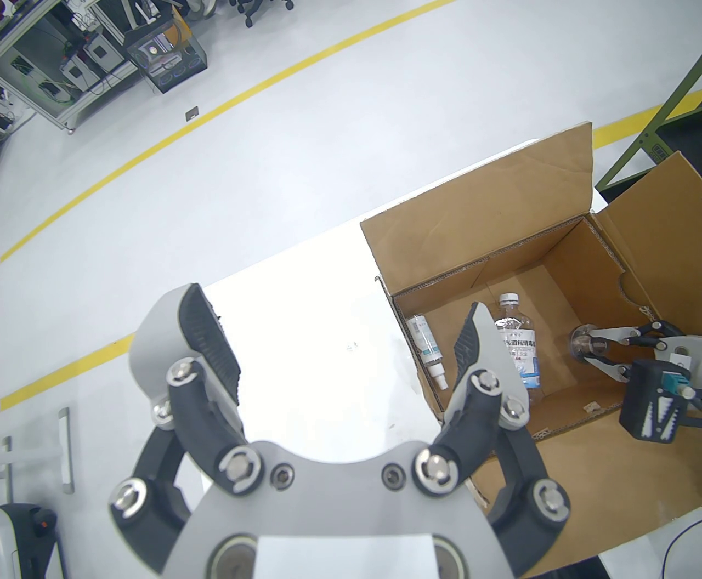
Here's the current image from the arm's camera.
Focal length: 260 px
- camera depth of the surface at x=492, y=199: 13.1 in
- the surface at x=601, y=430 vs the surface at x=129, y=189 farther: the surface at x=129, y=189
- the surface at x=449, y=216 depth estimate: 13.3 in
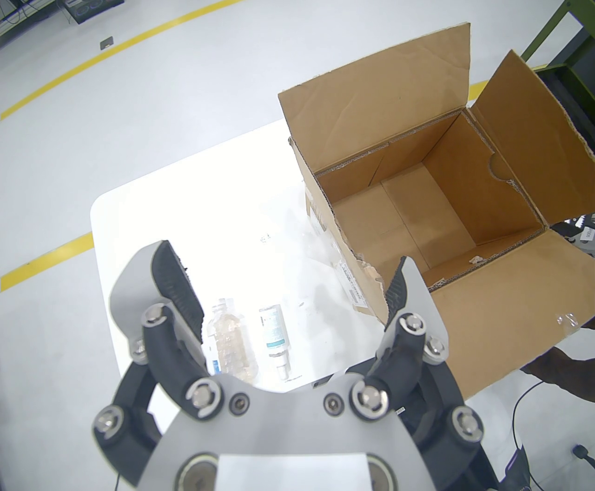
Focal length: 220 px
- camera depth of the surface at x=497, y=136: 13.4 in
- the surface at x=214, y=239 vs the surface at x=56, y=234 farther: the surface at x=56, y=234
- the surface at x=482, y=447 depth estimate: 23.5 in
